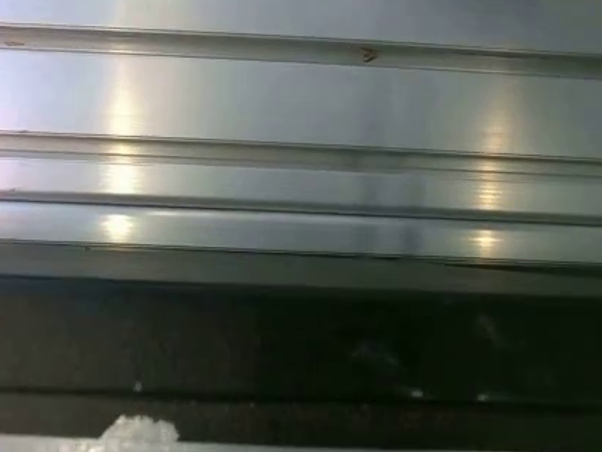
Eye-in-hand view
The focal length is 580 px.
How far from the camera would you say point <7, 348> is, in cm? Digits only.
4.1
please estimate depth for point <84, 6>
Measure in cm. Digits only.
21.3
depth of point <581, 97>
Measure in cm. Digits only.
22.5
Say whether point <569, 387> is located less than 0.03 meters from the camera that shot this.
No
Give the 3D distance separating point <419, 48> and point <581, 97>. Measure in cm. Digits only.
6.5
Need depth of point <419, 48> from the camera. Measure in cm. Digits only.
22.4
